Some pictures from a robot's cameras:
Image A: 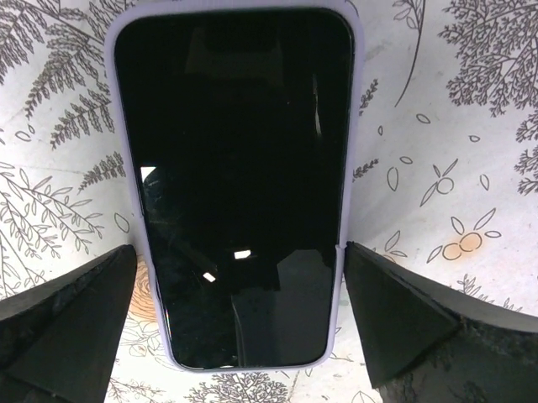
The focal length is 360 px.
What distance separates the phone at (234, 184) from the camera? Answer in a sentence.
By my estimate, the phone at (234, 184) is 4.9 in from the camera.

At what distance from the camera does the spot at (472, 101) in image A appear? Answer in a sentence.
By my estimate, the spot at (472, 101) in image A is 5.1 in from the camera.

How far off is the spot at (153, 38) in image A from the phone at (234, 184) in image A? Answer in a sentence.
A string stretched from the phone at (234, 184) in image A to the spot at (153, 38) in image A would measure 2.0 in.

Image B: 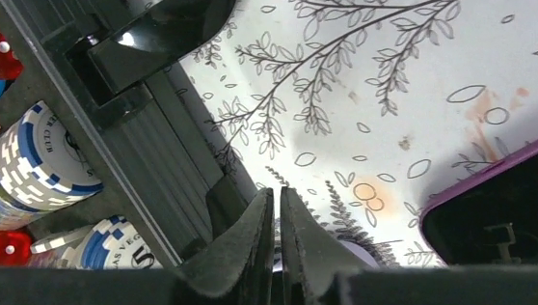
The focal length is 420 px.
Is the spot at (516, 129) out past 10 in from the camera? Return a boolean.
False

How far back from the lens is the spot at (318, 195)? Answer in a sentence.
The estimated depth of the spot at (318, 195) from the camera is 6.9 in.

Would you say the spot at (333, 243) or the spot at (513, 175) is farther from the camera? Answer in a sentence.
Measured from the camera, the farther of the spot at (333, 243) and the spot at (513, 175) is the spot at (513, 175).

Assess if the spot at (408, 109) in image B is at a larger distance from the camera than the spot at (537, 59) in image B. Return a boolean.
True

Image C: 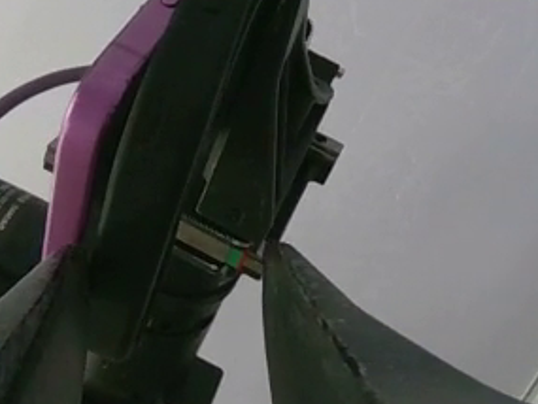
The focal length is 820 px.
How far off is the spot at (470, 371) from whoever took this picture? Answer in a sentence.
In camera coordinates, the spot at (470, 371) has a depth of 30.2 in.

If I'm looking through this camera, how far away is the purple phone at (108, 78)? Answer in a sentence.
The range from the camera to the purple phone at (108, 78) is 5.0 in.

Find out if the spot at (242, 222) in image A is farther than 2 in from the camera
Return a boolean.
True

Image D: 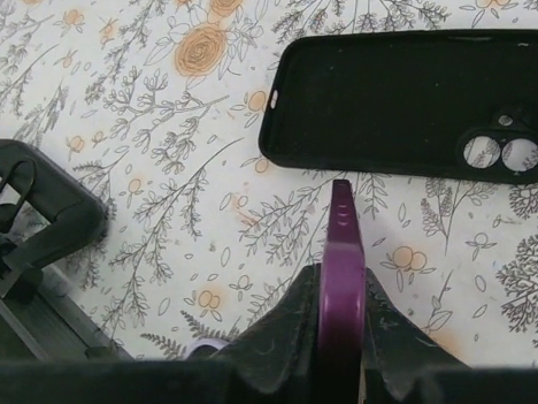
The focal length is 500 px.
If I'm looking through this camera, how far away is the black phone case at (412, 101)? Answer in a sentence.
From the viewpoint of this photo, the black phone case at (412, 101) is 9.6 in away.

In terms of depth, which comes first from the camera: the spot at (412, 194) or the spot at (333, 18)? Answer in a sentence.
In the comparison between the spot at (412, 194) and the spot at (333, 18), the closer to the camera is the spot at (412, 194).

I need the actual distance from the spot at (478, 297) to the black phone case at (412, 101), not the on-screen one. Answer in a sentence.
From the spot at (478, 297) to the black phone case at (412, 101) it is 4.0 in.

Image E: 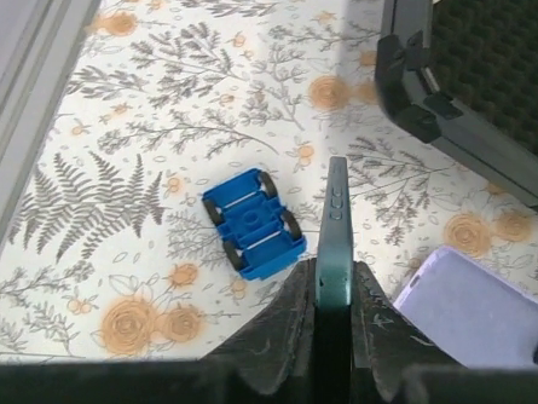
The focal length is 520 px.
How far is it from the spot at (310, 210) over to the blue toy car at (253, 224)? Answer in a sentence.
A straight line from the spot at (310, 210) to the blue toy car at (253, 224) would be 2.4 in long.

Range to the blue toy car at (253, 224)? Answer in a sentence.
From the lens, the blue toy car at (253, 224) is about 15.9 in away.

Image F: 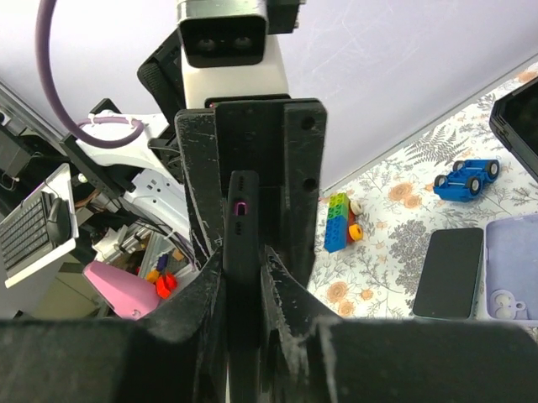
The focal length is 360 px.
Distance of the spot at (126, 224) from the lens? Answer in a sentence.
The z-distance from the camera to the spot at (126, 224) is 57.0 in.

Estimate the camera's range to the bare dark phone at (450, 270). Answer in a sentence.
The bare dark phone at (450, 270) lies at roughly 19.6 in from the camera.

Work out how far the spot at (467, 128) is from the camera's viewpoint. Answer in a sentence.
The distance between the lens and the spot at (467, 128) is 26.7 in.

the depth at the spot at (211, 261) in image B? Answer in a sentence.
Looking through the camera, the spot at (211, 261) in image B is about 3.3 in away.

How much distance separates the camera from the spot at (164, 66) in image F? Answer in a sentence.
The spot at (164, 66) in image F sits 9.8 in from the camera.

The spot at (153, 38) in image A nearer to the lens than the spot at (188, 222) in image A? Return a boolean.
True

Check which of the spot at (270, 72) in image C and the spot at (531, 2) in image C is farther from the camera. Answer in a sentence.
Given the spot at (270, 72) in image C and the spot at (531, 2) in image C, the farther one from the lens is the spot at (531, 2) in image C.

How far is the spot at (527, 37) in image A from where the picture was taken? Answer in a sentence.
The spot at (527, 37) in image A has a depth from the camera of 4.7 in.

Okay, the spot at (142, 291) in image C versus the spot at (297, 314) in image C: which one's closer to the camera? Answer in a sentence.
Between the spot at (142, 291) in image C and the spot at (297, 314) in image C, the one closer to the camera is the spot at (297, 314) in image C.

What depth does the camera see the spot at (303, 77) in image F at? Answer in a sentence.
Looking through the camera, the spot at (303, 77) in image F is about 30.5 in away.

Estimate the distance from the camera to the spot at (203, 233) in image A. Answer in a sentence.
The range from the camera to the spot at (203, 233) in image A is 5.2 in.

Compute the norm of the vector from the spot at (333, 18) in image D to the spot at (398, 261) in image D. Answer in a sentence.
The segment joining the spot at (333, 18) in image D and the spot at (398, 261) in image D has a length of 6.0 in.

